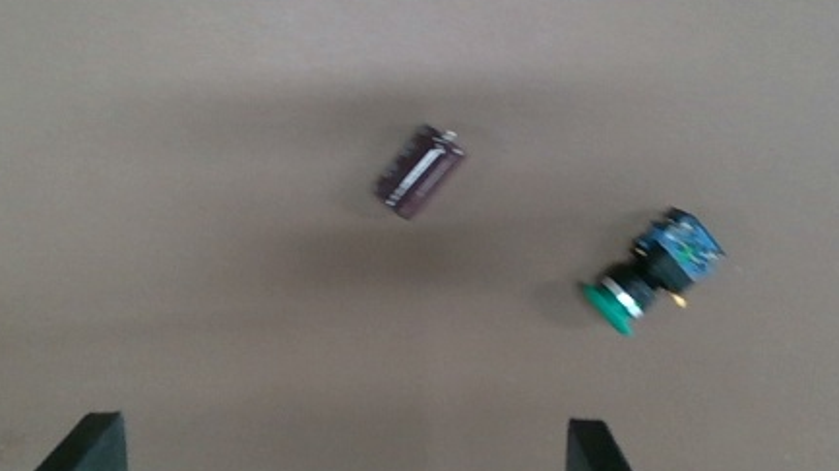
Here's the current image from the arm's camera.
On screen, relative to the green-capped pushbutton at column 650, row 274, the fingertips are lower.
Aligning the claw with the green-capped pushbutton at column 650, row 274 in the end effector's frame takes 6.3 in right and 1.6 in down.
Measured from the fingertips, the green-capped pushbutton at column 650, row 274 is 12.6 in away.
